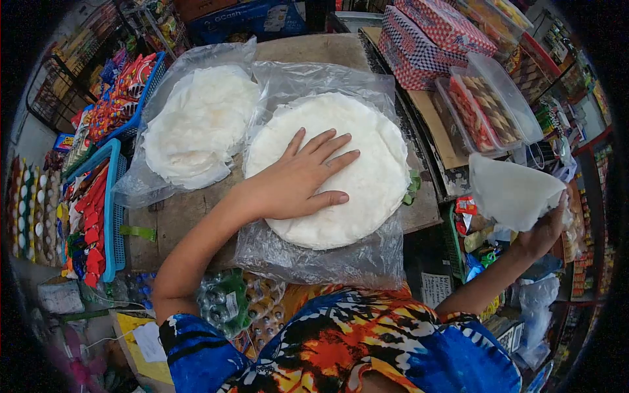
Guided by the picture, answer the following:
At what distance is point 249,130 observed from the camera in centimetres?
29.6

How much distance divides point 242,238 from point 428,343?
26.6 cm

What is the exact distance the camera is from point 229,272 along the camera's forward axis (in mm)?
512

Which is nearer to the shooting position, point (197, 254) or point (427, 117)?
point (197, 254)

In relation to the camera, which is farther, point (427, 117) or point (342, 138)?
point (427, 117)

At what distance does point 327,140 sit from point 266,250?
173 mm

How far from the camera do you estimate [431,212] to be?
0.296 m

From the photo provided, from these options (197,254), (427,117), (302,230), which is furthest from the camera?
(427,117)

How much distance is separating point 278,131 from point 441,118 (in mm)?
313

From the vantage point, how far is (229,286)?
1.646ft

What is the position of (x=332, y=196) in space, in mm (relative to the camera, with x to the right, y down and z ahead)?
(22, -3, 250)

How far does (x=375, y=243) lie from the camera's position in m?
0.276

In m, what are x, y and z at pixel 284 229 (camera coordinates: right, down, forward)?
(-0.038, 0.039, 0.257)

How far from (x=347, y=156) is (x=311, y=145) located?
4.8cm

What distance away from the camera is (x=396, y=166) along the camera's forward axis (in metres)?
0.279

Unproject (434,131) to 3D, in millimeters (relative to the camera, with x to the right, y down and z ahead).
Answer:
(224, -127, 310)

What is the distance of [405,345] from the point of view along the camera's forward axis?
145mm

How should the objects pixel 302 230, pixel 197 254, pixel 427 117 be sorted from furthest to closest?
pixel 427 117, pixel 302 230, pixel 197 254

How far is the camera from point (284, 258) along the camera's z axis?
0.269 metres

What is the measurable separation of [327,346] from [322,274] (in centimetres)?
13.2

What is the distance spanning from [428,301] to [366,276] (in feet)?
2.349

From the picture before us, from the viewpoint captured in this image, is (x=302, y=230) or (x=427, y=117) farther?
(x=427, y=117)

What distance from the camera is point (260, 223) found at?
0.902 ft
